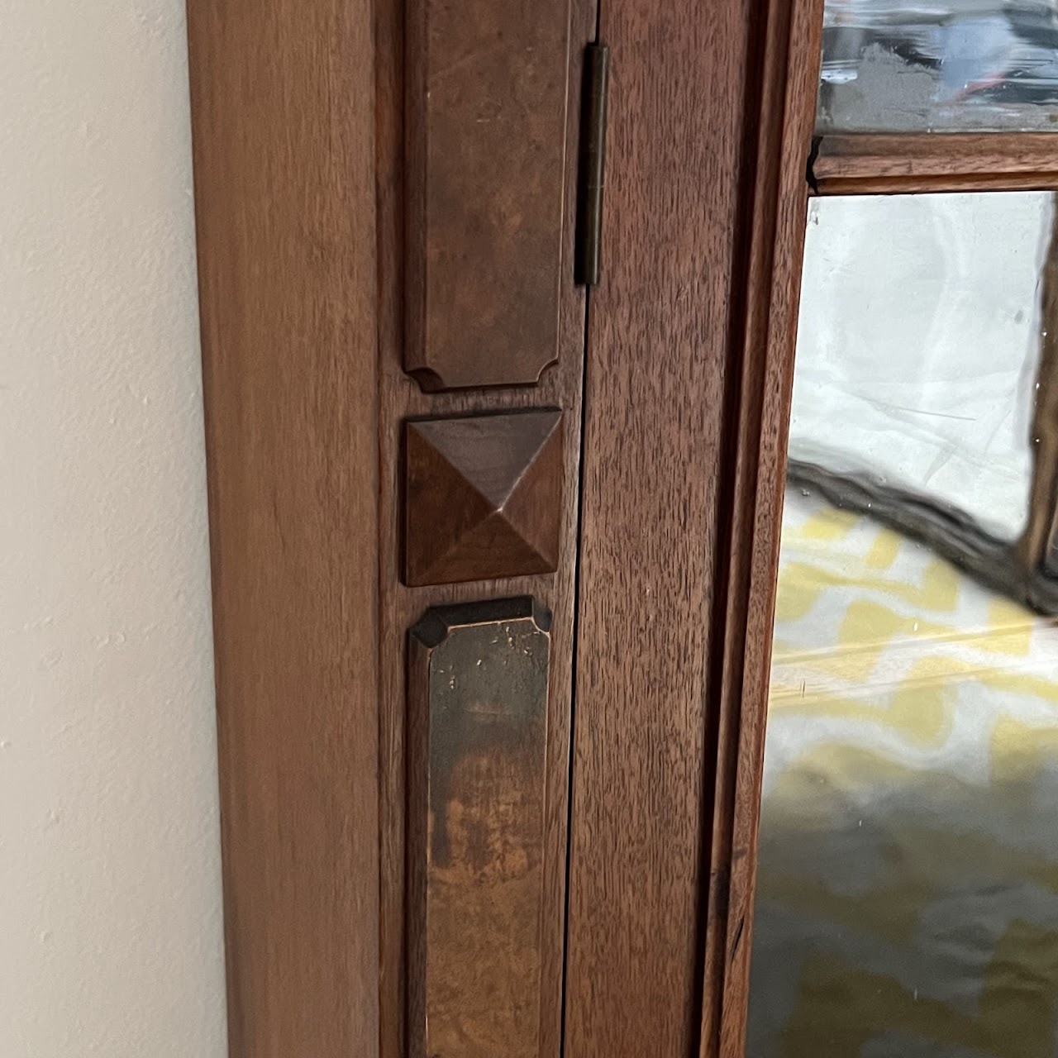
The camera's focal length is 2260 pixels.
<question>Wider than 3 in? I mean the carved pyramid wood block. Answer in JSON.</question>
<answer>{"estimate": false}</answer>
